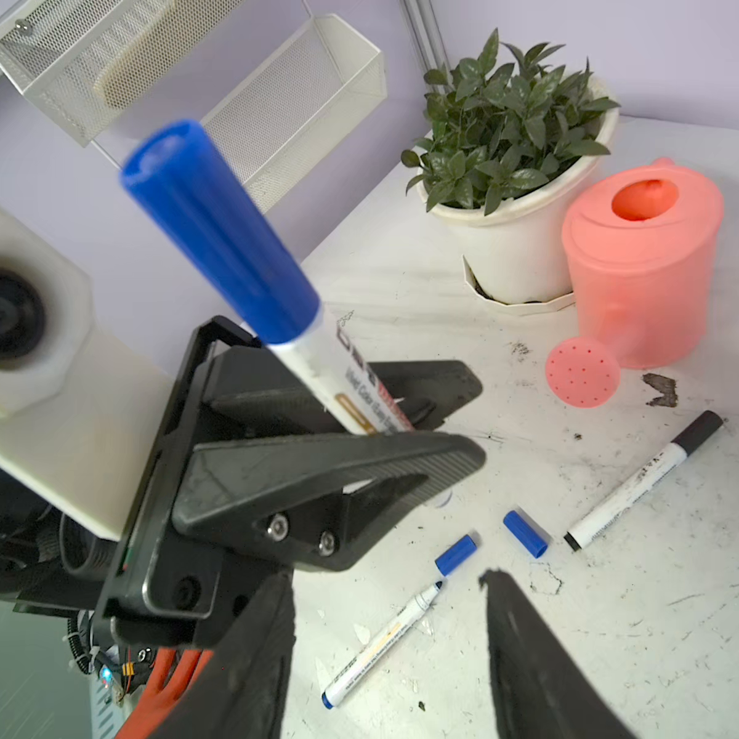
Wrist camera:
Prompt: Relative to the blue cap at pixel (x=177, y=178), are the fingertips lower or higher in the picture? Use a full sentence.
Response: The fingertips are lower in the picture.

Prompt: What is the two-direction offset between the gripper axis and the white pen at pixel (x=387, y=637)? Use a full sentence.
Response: In the tool frame, pointing the fingers straight at the white pen at pixel (x=387, y=637) calls for a shift of 0.2in right and 9.9in down.

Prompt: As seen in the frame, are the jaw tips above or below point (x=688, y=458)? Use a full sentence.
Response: The jaw tips appear below point (x=688, y=458) in the frame.

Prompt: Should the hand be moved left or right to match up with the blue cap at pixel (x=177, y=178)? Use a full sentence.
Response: Horizontally, the blue cap at pixel (x=177, y=178) is offset from the gripper to the left.

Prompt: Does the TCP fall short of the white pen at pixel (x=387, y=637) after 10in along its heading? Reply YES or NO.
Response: NO

